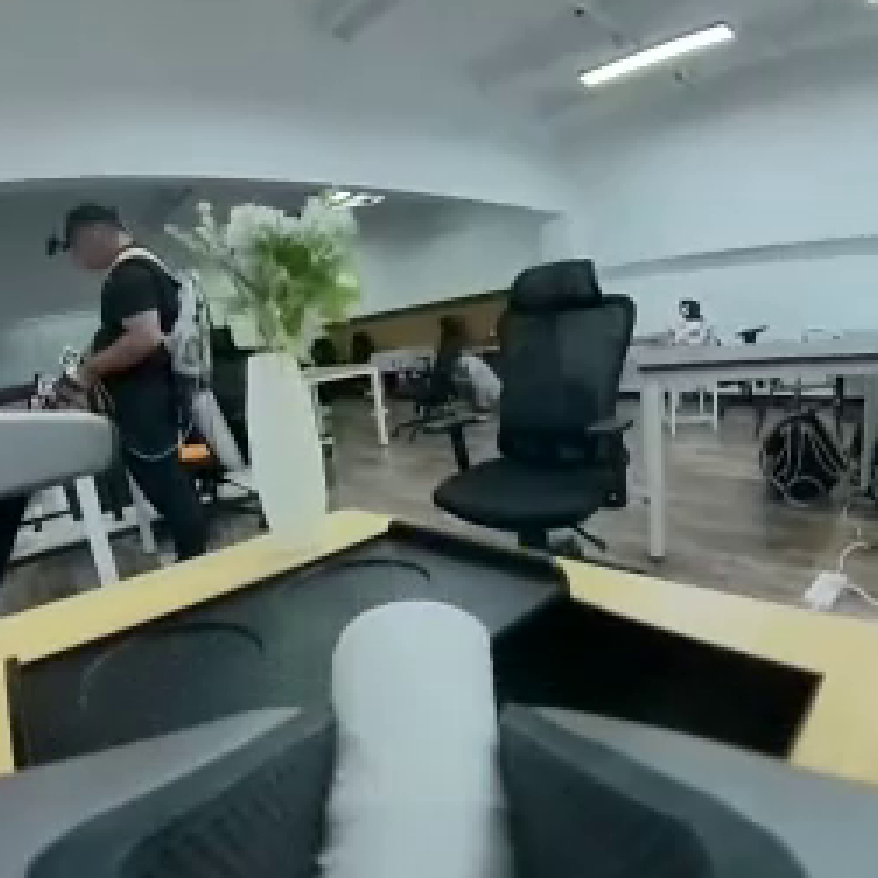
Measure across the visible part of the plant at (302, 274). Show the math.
Physical size ≈ 14.4 cm
Edge pixels: (234, 206), (341, 313)
Size in pixels = √((341 − 234)² + (313 − 206)²) = 151 px
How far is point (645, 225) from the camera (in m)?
4.65
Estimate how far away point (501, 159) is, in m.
4.65
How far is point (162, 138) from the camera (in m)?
2.78
